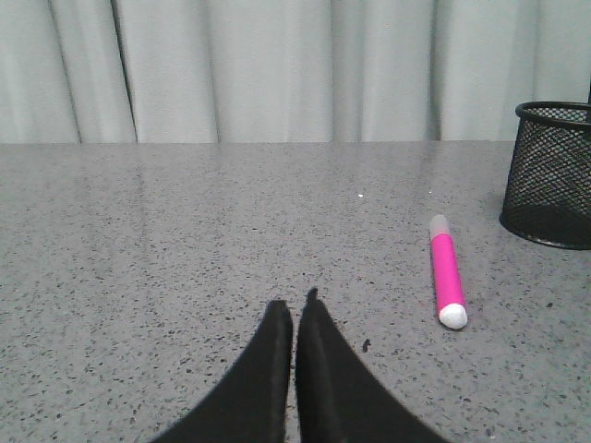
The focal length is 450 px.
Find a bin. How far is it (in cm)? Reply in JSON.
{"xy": [551, 176], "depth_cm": 33.8}
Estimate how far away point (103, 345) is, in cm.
24.3
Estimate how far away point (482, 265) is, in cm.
32.3
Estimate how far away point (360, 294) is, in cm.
28.8
